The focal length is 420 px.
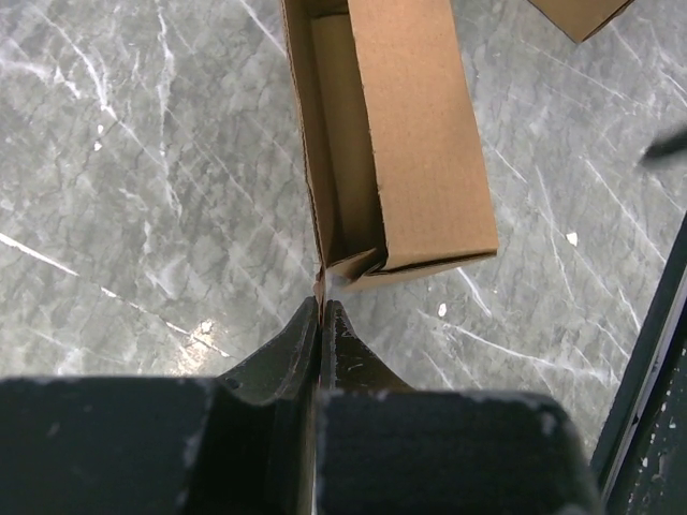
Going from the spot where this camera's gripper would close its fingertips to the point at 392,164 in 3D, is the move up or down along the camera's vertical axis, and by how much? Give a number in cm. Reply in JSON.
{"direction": "up", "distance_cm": 5.2}

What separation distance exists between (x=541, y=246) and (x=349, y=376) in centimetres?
24.1

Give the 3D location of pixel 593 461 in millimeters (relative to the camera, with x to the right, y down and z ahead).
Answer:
(164, 132, 271)

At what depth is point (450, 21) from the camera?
165 millimetres

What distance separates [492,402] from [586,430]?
0.976ft

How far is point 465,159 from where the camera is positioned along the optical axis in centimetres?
15.7

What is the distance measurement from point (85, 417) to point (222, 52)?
0.273m

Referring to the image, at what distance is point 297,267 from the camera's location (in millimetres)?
252

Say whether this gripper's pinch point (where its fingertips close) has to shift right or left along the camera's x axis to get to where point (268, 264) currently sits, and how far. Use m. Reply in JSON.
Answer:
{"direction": "left", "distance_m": 0.037}

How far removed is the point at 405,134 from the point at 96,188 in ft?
0.606

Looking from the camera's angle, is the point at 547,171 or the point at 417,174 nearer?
the point at 417,174

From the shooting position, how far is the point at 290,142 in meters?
0.259

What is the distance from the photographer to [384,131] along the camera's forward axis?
0.496 ft

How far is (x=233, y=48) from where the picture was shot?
0.260 meters

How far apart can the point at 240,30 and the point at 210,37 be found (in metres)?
0.019

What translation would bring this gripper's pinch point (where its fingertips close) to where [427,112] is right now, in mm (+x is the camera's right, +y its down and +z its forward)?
(38, -73, 7)

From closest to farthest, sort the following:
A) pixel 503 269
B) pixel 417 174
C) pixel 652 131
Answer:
pixel 417 174 < pixel 503 269 < pixel 652 131

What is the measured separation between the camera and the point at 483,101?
0.285 metres

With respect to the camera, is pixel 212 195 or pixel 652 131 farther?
pixel 652 131

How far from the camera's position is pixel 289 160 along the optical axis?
258 millimetres

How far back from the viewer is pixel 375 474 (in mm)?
29

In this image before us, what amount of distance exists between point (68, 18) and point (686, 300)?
44.5cm

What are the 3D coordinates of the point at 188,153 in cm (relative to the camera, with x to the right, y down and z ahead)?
(-9.1, -6.3, 24.9)

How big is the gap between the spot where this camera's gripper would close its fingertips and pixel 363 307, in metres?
0.109

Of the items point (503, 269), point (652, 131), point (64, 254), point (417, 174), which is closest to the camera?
point (417, 174)

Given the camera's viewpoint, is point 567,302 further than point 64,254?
Yes

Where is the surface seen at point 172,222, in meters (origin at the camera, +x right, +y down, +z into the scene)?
(-0.098, -0.022, 0.243)
